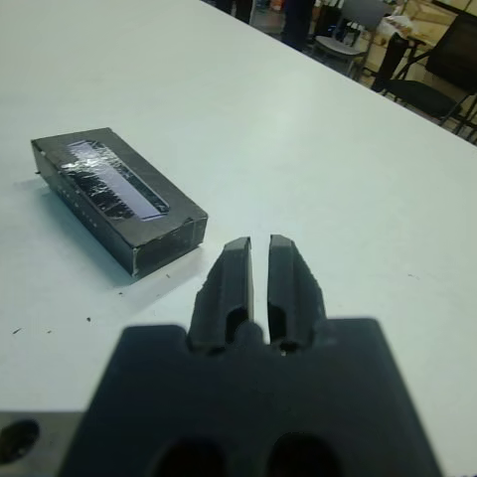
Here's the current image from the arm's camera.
Q1. is the box over 12 centimetres wide
A1. no

Q2. What depth does the camera see the box at? I need it in cm. Roughly is fine. Write numbers in words.
A2. eighteen centimetres

